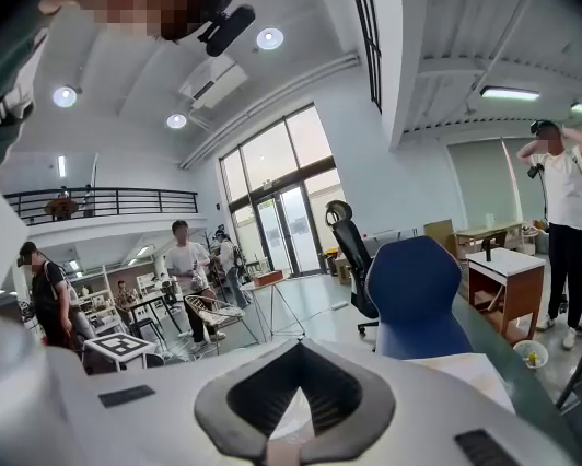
the surface at (371, 119)-to-surface at (254, 255) depth gap: 177 cm.
the surface at (433, 299)-to-surface at (306, 268) depth gap: 354 cm.
distance from camera to the surface at (266, 198): 448 cm.
real distance the surface at (306, 268) to the surface at (210, 117): 518 cm.
sensor-to-surface at (278, 254) distance: 444 cm.
the surface at (210, 117) camera depth: 429 cm.
the surface at (266, 198)–the surface at (254, 255) distance: 165 cm.
